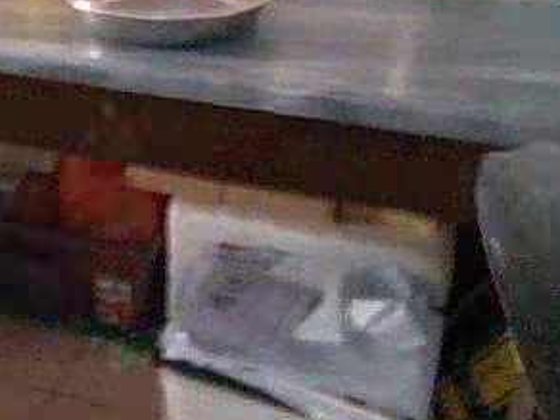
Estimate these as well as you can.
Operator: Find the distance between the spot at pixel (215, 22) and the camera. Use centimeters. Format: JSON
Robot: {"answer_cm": 48.7}
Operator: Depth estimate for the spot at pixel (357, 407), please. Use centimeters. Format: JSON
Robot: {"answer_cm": 88.0}
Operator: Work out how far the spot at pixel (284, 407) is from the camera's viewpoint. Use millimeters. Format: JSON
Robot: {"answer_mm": 909}
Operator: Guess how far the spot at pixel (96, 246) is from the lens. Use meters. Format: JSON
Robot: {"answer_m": 1.153}
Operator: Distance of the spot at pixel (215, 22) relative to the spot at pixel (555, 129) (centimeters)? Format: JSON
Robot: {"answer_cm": 20.8}
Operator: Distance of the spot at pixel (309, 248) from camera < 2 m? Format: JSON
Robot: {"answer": true}
